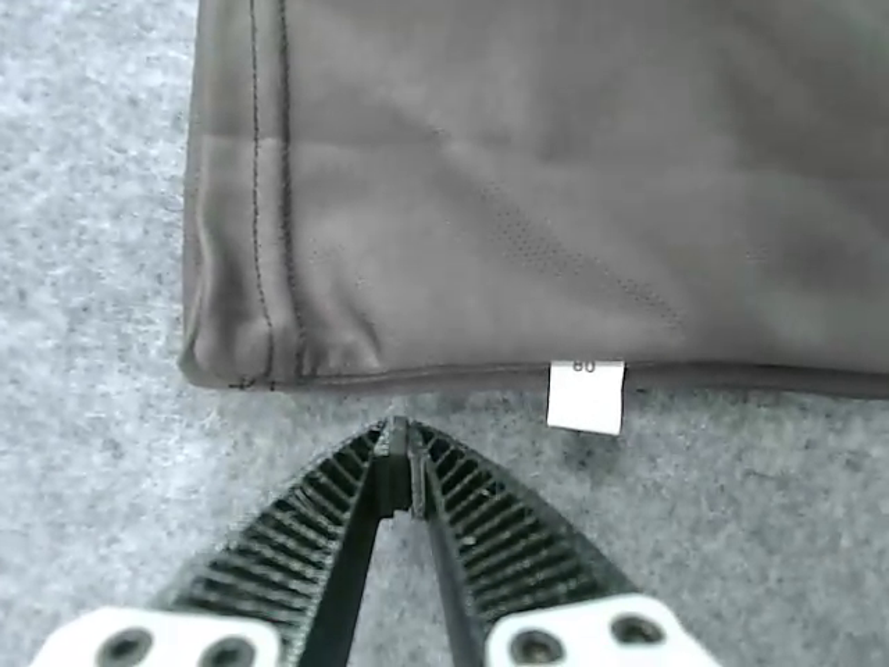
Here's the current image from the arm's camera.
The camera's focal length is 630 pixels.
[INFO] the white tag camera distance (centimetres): 13
